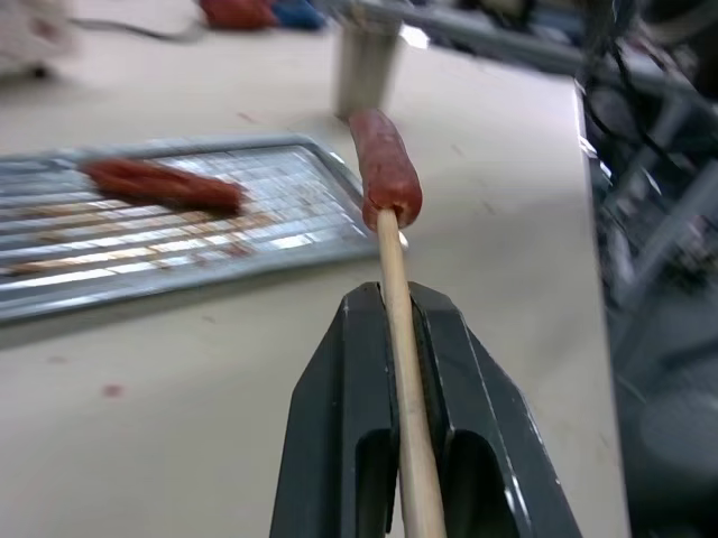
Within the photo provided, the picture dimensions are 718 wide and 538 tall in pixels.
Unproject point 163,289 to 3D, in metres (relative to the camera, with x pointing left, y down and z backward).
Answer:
(0.090, 0.009, -0.203)

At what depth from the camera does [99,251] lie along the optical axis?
21.7 centimetres

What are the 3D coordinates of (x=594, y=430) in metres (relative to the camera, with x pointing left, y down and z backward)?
(-0.101, 0.069, -0.187)

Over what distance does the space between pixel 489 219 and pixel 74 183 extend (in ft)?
0.88

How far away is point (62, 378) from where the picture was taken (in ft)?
0.53

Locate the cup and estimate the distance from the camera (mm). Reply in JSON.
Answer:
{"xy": [366, 70], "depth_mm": 382}

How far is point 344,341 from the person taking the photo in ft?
0.24

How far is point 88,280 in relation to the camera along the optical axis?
0.654ft

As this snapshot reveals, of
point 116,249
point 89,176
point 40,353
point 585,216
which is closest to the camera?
point 40,353

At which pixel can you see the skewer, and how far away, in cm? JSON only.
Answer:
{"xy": [395, 280], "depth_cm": 9.1}

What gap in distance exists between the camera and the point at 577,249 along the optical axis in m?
0.30

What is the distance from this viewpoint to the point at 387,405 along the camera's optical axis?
62mm

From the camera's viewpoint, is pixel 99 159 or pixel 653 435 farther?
pixel 653 435

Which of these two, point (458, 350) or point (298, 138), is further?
point (298, 138)

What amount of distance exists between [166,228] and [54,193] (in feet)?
0.23

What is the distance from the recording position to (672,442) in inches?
13.19

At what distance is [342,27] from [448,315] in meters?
0.37

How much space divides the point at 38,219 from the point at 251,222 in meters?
0.11

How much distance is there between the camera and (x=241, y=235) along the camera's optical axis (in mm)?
248
